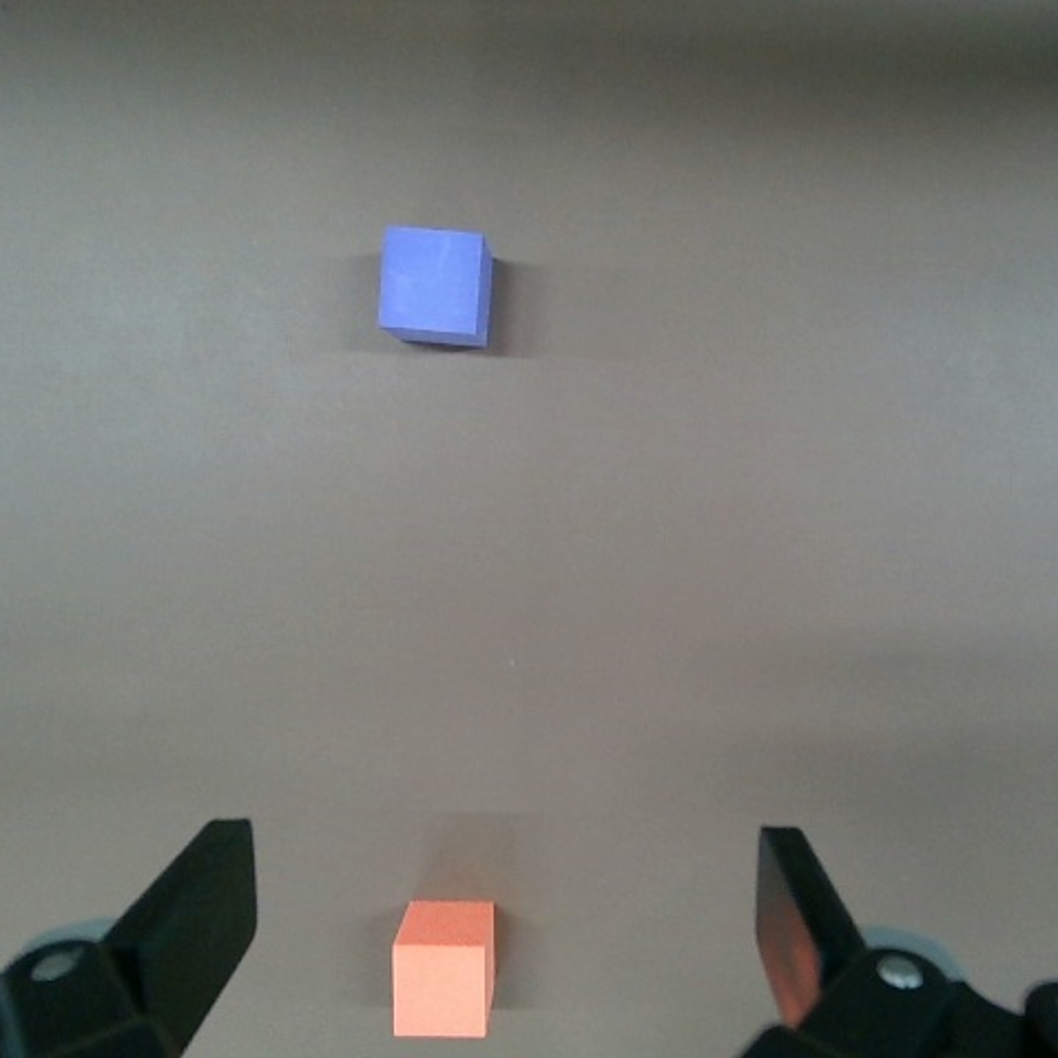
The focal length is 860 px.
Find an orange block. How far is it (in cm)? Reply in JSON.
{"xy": [443, 948], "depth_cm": 55.3}
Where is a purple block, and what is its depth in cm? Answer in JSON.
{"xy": [434, 299], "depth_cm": 51.4}
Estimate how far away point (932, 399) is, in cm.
57.7
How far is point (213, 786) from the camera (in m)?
0.604
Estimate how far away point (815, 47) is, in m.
0.558
